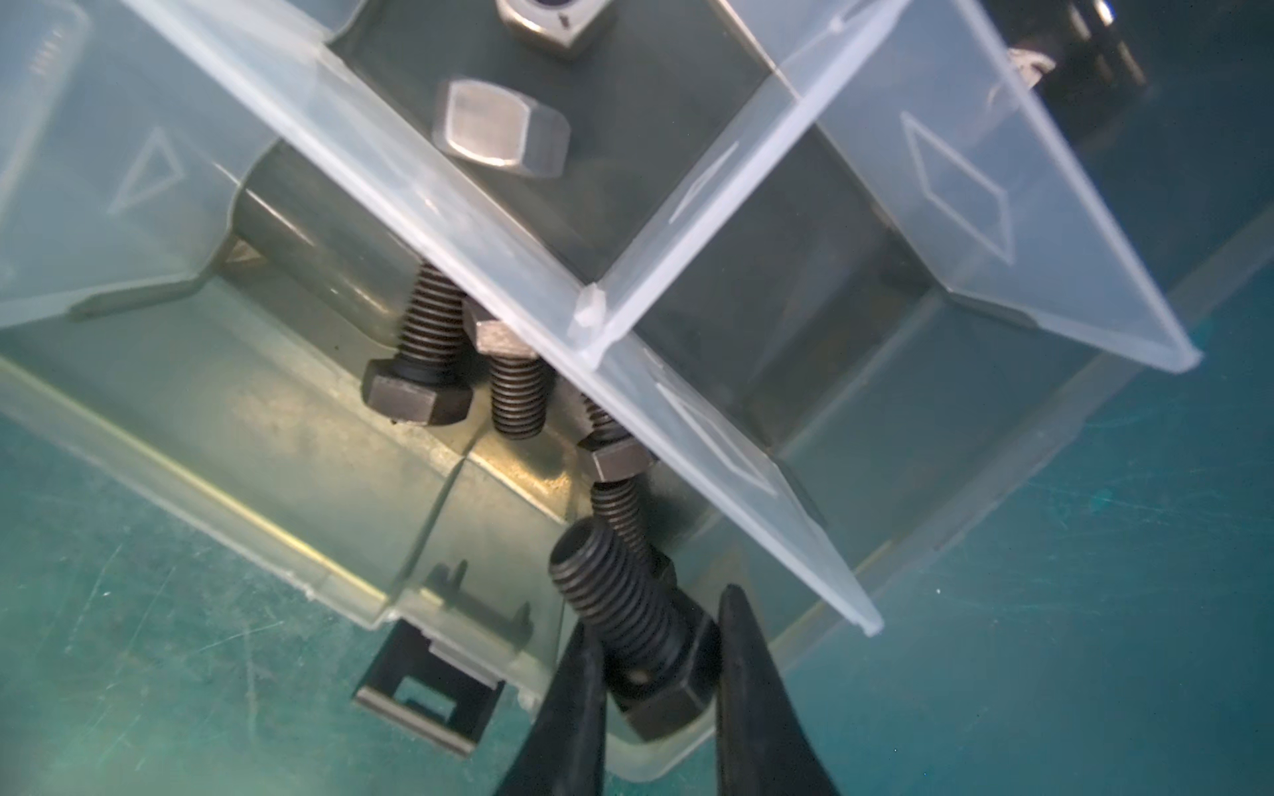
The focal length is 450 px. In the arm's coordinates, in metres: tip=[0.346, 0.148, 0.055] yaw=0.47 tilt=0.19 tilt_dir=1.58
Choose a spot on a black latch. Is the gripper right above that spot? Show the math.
Black latch: at (426, 695)
Where the gripper would land: (625, 517)
Error right in the image ≈ -0.043 m
Error up in the image ≈ -0.005 m
Image right, in the arm's axes = (cos(yaw), sin(yaw)) = (cos(0.47), sin(0.47)) = (0.892, 0.453)
Image up, in the arm's axes = (-sin(yaw), cos(yaw)) = (-0.453, 0.892)
Move = error right × image right + error up × image up = -0.043 × (0.892, 0.453) + (-0.005) × (-0.453, 0.892) = (-0.036, -0.024) m
Target = tip + move = (0.346, 0.148) + (-0.036, -0.024) = (0.310, 0.124) m
Length of the move = √((-0.036)² + (-0.024)²) = 0.043 m
Lined up (within 0.02 m)? 0.043 ≥ 0.02, so no
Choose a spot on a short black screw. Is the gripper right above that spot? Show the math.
Short black screw: at (621, 599)
Where the gripper would land: (625, 517)
Error right in the image ≈ -0.005 m
Error up in the image ≈ 0.026 m, ignoring height (the point only appears below the landing spot because of the viewpoint)
Image right, in the arm's axes = (cos(yaw), sin(yaw)) = (cos(0.47), sin(0.47)) = (0.892, 0.453)
Image up, in the arm's axes = (-sin(yaw), cos(yaw)) = (-0.453, 0.892)
Move = error right × image right + error up × image up = -0.005 × (0.892, 0.453) + 0.026 × (-0.453, 0.892) = (-0.016, 0.021) m
Target = tip + move = (0.346, 0.148) + (-0.016, 0.021) = (0.330, 0.169) m
Length of the move = √((-0.016)² + 0.021²) = 0.026 m
Lined up (within 0.02 m)? 0.026 ≥ 0.02, so no
